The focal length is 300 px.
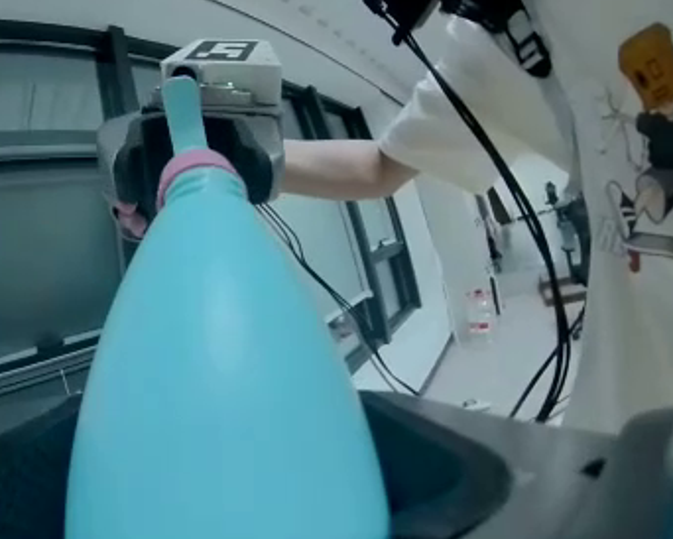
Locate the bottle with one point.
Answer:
[223, 479]

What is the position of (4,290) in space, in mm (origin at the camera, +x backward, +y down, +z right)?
(-635, 102, -1175)

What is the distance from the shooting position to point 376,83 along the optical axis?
296.2cm

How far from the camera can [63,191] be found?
80.3 cm

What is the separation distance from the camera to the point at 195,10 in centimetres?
114.3

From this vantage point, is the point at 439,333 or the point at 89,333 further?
the point at 439,333

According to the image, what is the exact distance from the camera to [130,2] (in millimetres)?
865

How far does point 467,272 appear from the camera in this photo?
301.7cm

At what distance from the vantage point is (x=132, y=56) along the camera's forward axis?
109.4cm

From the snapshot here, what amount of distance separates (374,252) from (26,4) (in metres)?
2.843

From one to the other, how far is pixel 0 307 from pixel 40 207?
0.435 m

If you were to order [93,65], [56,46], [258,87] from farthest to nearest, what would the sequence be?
[93,65], [56,46], [258,87]

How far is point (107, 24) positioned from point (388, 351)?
2.823 metres

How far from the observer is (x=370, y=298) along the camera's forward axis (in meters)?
2.555

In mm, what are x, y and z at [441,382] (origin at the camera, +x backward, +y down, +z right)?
(-2413, 876, 862)

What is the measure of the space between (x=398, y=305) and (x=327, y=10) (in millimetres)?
2660

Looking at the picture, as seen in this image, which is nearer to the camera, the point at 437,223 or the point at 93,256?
the point at 93,256

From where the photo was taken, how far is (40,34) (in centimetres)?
64.8
